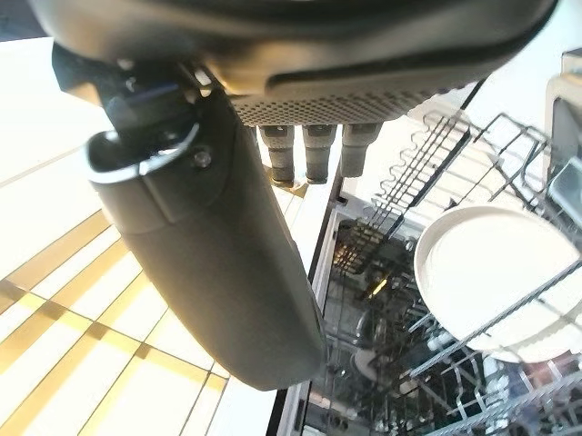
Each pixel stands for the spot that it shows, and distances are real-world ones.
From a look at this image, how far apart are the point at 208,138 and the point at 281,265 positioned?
35 mm

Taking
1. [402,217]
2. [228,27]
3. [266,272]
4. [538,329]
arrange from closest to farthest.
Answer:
[228,27] < [266,272] < [538,329] < [402,217]

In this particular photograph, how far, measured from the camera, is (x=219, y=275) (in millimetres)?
62

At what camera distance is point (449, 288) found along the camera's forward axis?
1.323ft

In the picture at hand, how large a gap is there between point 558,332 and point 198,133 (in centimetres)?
43.6

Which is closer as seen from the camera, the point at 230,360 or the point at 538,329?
the point at 230,360

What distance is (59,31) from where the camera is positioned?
41 millimetres

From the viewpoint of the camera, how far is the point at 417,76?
0.177 ft

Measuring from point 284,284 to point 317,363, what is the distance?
4.0 cm

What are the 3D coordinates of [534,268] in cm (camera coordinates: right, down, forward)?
(30.3, 5.3, 34.2)

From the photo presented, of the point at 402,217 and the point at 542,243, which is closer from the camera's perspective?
the point at 542,243

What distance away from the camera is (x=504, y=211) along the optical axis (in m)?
0.351

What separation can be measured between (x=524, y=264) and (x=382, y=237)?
36.3 centimetres

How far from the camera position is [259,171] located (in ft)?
0.207

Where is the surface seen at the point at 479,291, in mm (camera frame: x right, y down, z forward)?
(262, 90, 382)

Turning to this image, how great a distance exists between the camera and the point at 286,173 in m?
0.159

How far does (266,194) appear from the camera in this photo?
2.55 inches

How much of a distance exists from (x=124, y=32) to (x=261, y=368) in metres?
0.085

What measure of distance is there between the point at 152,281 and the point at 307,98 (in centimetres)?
5.7

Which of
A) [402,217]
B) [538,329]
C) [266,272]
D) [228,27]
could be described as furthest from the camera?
[402,217]

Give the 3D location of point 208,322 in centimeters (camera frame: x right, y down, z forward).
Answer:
(-2.1, 2.5, 6.9)

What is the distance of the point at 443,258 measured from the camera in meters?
0.413

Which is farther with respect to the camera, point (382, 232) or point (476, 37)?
point (382, 232)
